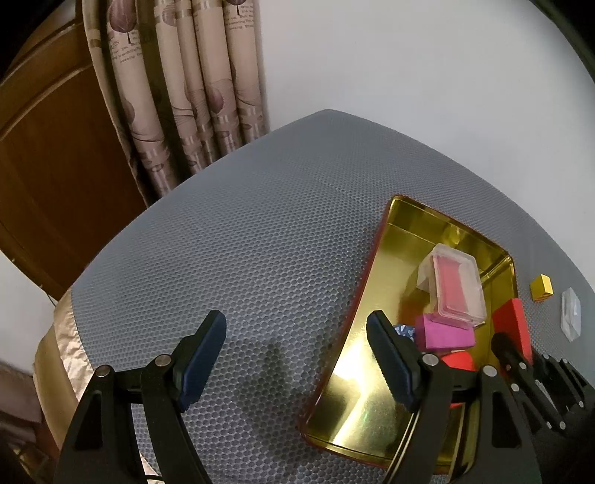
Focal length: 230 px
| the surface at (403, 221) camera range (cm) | 24.8 |
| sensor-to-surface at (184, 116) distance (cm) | 50.1 |
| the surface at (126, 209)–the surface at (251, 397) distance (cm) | 63.6 |
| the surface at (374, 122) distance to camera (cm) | 46.6 |
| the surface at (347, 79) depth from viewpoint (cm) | 42.7 |
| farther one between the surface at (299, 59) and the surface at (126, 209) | surface at (126, 209) |
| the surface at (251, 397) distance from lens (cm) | 16.4 |
